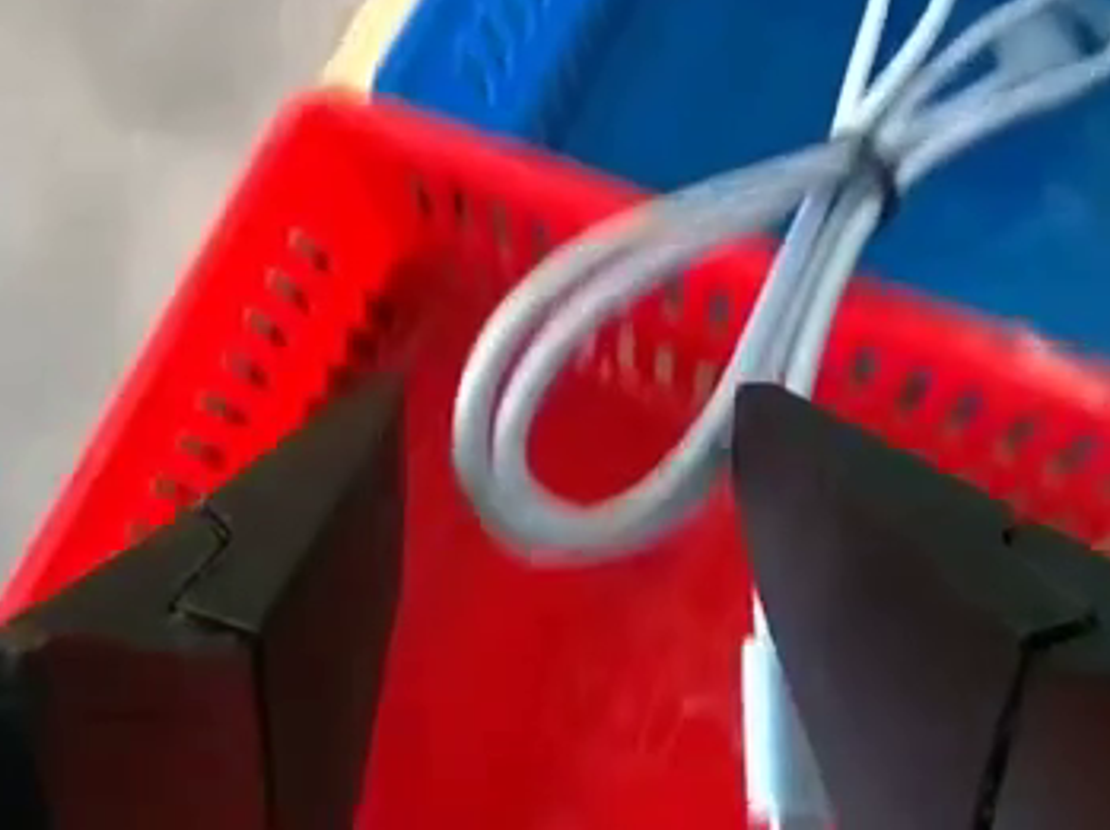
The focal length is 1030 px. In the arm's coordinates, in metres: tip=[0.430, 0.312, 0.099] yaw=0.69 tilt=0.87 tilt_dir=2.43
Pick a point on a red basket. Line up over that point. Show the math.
Red basket: pixel (561, 707)
Going straight down, the gripper lands at: (636, 586)
Error right in the picture: about -0.014 m
Error up in the picture: about -0.018 m
Picture right, in the arm's axes = (cos(yaw), sin(yaw)) = (cos(0.69), sin(0.69)) = (0.771, 0.637)
Picture up, in the arm's axes = (-sin(yaw), cos(yaw)) = (-0.637, 0.771)
Move = error right * picture right + error up * picture up = -0.014 * (0.771, 0.637) + (-0.018) * (-0.637, 0.771) = (0.001, -0.023) m
New position = tip + move = (0.430, 0.312) + (0.001, -0.023) = (0.431, 0.289) m
Distance to move = sqrt(0.001^2 + (-0.023)^2) = 0.023 m
Lined up to begin with (within 0.02 m)? 0.023 >= 0.02, so no
